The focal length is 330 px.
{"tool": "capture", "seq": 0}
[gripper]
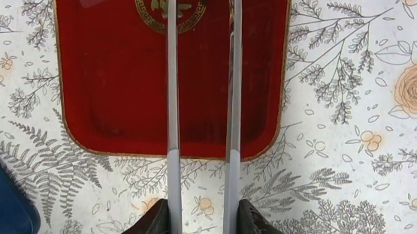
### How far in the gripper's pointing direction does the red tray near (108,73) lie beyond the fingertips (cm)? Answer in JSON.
{"answer_cm": 14.3}

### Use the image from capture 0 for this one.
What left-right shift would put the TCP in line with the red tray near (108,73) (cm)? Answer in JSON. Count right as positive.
{"right_cm": -7.7}

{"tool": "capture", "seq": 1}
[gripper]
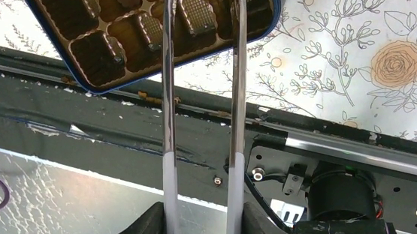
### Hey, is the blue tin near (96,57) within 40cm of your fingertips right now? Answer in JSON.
{"answer": true}

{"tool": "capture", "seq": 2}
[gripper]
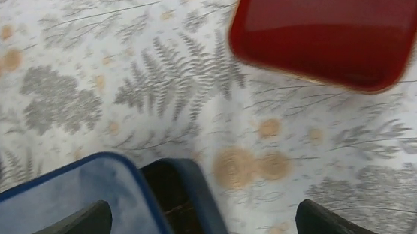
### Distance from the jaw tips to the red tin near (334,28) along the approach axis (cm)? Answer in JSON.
{"answer_cm": 21.9}

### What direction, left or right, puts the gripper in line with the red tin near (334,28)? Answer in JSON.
{"answer": "right"}

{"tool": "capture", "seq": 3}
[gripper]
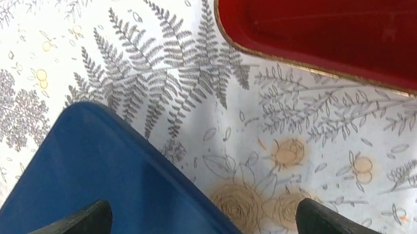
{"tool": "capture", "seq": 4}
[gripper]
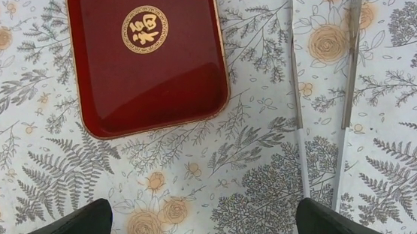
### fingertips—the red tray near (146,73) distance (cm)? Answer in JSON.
{"answer_cm": 25.8}

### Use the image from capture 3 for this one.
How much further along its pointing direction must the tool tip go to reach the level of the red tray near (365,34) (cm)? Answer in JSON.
{"answer_cm": 9.2}

